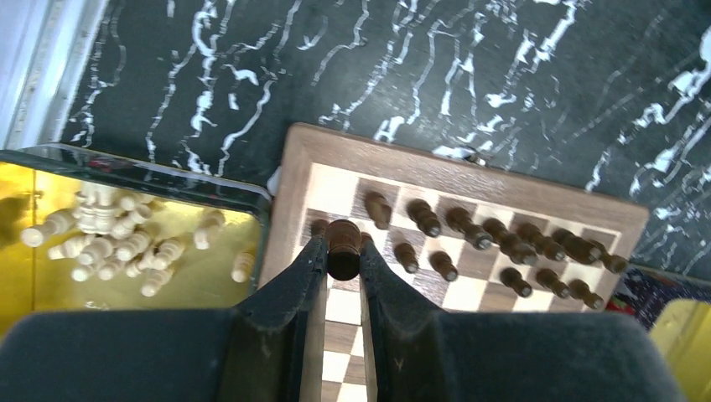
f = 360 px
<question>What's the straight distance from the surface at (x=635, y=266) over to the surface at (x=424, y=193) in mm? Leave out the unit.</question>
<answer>221</answer>
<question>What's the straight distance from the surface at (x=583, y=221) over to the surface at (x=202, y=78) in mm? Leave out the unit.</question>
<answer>305</answer>
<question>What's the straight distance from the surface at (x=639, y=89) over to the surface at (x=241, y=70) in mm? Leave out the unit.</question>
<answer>302</answer>
